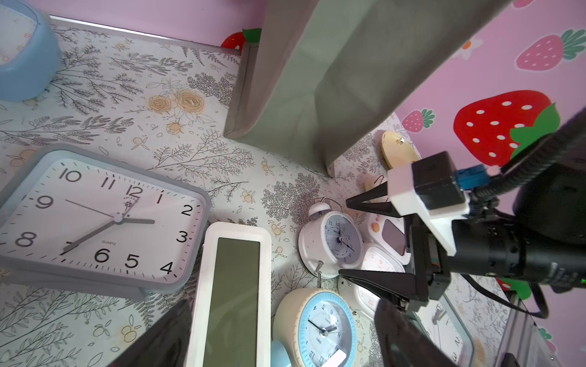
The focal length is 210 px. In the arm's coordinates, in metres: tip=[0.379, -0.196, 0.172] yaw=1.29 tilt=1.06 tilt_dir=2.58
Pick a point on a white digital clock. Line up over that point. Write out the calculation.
White digital clock: at (231, 295)
Going straight down, the gripper lands at: (230, 311)
Error right in the image: about -0.001 m
Error up in the image: about 0.011 m
Image right, in the arm's axes = (cos(yaw), sin(yaw)) = (cos(1.29), sin(1.29)) = (0.277, 0.961)
Image up, in the arm's axes = (-sin(yaw), cos(yaw)) = (-0.961, 0.277)
Move = error right * image right + error up * image up = -0.001 * (0.277, 0.961) + 0.011 * (-0.961, 0.277) = (-0.011, 0.002) m
New position = tip + move = (0.379, -0.196) + (-0.011, 0.002) = (0.368, -0.194) m
Distance to move = sqrt((-0.011)^2 + 0.002^2) = 0.011 m
Lined up already (within 0.02 m)? 0.011 < 0.02, so yes
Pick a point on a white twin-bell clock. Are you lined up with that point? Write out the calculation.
White twin-bell clock: at (333, 242)
Going straight down, the gripper lands at: (230, 311)
Error right in the image: about 0.129 m
Error up in the image: about 0.077 m
Image right, in the arm's axes = (cos(yaw), sin(yaw)) = (cos(1.29), sin(1.29)) = (0.277, 0.961)
Image up, in the arm's axes = (-sin(yaw), cos(yaw)) = (-0.961, 0.277)
Move = error right * image right + error up * image up = 0.129 * (0.277, 0.961) + 0.077 * (-0.961, 0.277) = (-0.038, 0.145) m
New position = tip + move = (0.379, -0.196) + (-0.038, 0.145) = (0.341, -0.051) m
Distance to move = sqrt((-0.038)^2 + 0.145^2) = 0.150 m
Lined up (within 0.02 m)? 0.150 >= 0.02, so no
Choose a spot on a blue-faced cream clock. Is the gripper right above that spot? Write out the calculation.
Blue-faced cream clock: at (319, 328)
Going straight down, the gripper lands at: (230, 311)
Error right in the image: about 0.106 m
Error up in the image: about -0.014 m
Image right, in the arm's axes = (cos(yaw), sin(yaw)) = (cos(1.29), sin(1.29)) = (0.277, 0.961)
Image up, in the arm's axes = (-sin(yaw), cos(yaw)) = (-0.961, 0.277)
Move = error right * image right + error up * image up = 0.106 * (0.277, 0.961) + (-0.014) * (-0.961, 0.277) = (0.043, 0.098) m
New position = tip + move = (0.379, -0.196) + (0.043, 0.098) = (0.422, -0.098) m
Distance to move = sqrt(0.043^2 + 0.098^2) = 0.107 m
Lined up (within 0.02 m)? 0.107 >= 0.02, so no
